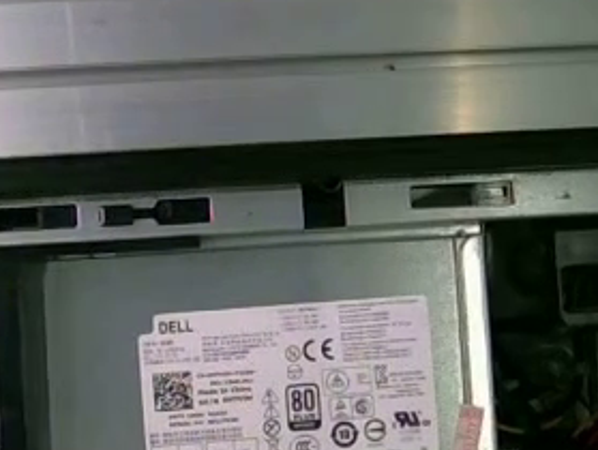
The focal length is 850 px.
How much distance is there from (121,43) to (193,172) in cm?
19.4

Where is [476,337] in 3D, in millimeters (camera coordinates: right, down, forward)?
(46, 30, 231)

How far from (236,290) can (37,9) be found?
222 mm

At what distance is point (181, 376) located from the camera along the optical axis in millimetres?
218

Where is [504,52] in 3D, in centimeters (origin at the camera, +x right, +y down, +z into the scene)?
(9.4, -7.9, 41.4)

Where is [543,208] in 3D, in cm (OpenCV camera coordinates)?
(6.2, -0.4, 22.8)

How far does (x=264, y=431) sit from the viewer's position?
0.220 m

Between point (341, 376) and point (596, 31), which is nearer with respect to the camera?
point (341, 376)

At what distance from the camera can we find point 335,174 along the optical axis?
0.219 metres

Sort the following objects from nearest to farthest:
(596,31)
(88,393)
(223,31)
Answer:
(88,393)
(223,31)
(596,31)

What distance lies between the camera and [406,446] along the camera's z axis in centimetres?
22.5

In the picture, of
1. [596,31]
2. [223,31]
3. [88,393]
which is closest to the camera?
[88,393]

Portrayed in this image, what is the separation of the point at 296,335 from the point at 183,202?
1.82 inches

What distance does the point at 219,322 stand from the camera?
221 millimetres

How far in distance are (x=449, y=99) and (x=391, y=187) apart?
196 millimetres

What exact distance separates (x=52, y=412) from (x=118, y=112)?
0.651ft

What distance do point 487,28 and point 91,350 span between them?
272 mm

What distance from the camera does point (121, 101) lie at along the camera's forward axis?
1.256 ft

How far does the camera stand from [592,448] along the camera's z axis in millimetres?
339

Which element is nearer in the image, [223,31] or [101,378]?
[101,378]

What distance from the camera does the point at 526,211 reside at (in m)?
0.227

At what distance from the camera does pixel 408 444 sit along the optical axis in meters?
0.225

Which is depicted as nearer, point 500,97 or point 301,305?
point 301,305
